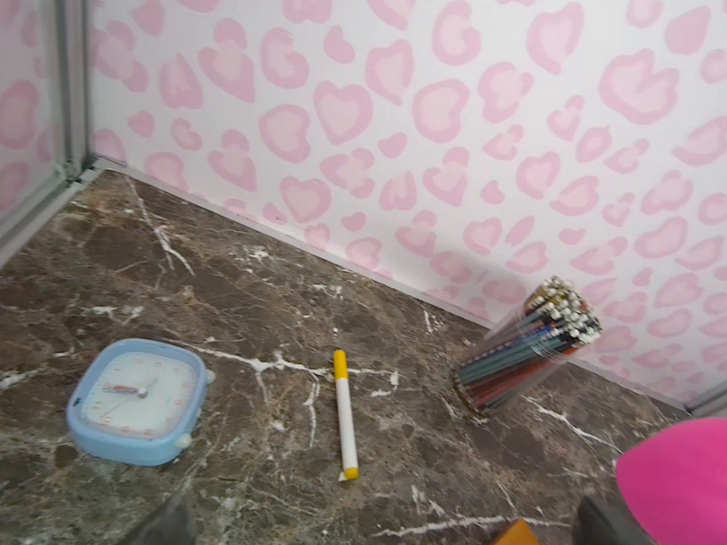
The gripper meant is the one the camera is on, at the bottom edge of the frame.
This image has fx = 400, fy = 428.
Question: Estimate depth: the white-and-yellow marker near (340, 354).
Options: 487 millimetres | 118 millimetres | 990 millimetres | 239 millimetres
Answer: 487 millimetres

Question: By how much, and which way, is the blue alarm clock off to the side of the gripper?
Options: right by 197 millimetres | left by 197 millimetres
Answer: left by 197 millimetres

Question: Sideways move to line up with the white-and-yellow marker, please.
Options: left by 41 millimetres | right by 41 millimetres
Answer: left by 41 millimetres

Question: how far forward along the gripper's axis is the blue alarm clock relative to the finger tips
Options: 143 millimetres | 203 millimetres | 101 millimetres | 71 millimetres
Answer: 203 millimetres

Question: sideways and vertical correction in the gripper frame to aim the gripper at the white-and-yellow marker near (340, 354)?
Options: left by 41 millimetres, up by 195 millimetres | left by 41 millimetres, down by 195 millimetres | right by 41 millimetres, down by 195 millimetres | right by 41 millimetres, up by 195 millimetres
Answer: left by 41 millimetres, down by 195 millimetres

